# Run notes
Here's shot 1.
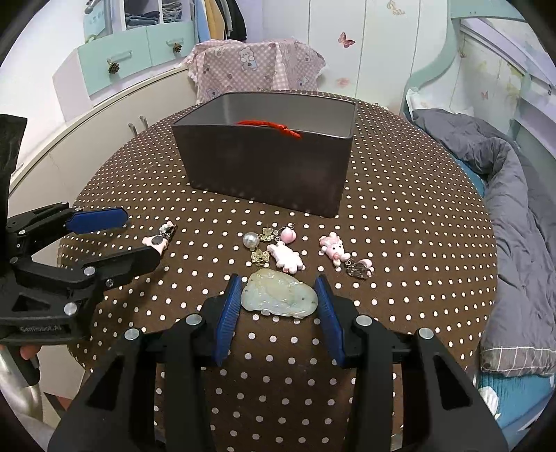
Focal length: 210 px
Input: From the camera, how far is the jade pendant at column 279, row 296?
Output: 4.4 in
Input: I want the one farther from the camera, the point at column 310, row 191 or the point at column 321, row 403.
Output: The point at column 310, row 191
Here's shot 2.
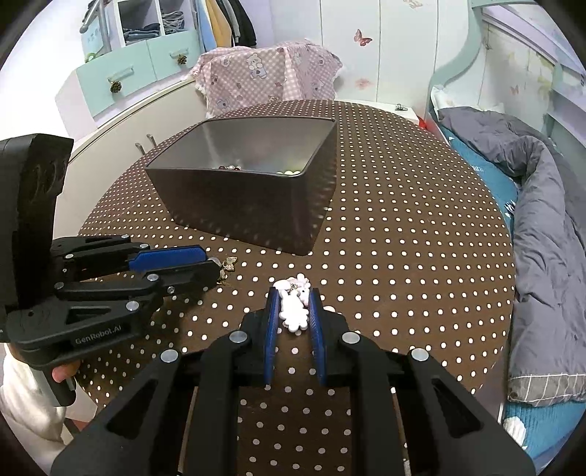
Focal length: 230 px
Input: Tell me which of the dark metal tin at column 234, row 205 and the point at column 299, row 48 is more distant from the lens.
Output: The point at column 299, row 48
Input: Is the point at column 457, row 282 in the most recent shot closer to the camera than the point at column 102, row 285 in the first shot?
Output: No
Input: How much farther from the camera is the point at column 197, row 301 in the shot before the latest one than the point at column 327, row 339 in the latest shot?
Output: 1.6 in
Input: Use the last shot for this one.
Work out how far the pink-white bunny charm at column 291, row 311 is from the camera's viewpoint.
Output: 5.0 in
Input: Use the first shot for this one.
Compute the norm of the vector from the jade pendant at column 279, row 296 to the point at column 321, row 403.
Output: 2.5 in
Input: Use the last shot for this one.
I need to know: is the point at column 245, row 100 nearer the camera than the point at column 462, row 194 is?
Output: No
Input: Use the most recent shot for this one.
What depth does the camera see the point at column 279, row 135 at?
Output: 7.5 in
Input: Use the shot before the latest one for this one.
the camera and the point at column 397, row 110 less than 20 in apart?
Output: No
